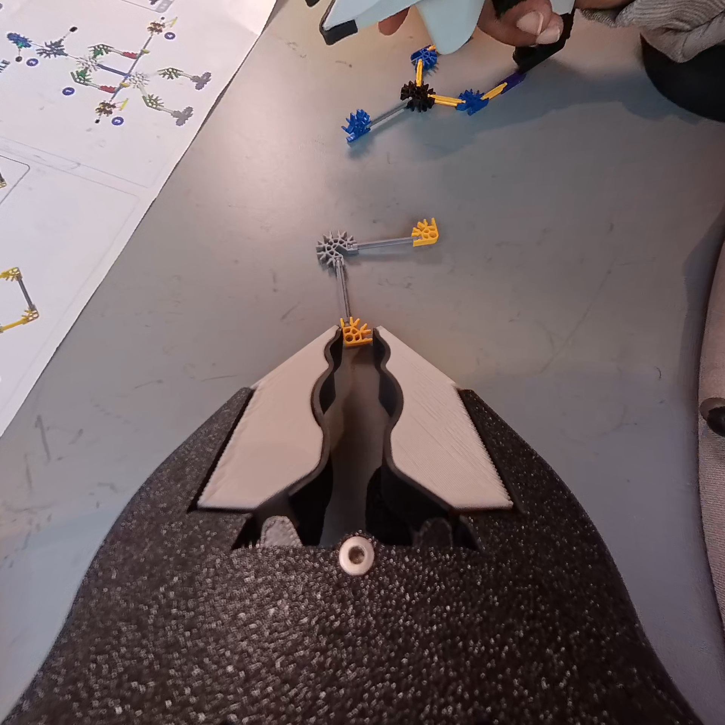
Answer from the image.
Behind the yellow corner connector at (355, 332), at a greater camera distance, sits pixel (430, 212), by 26 mm.
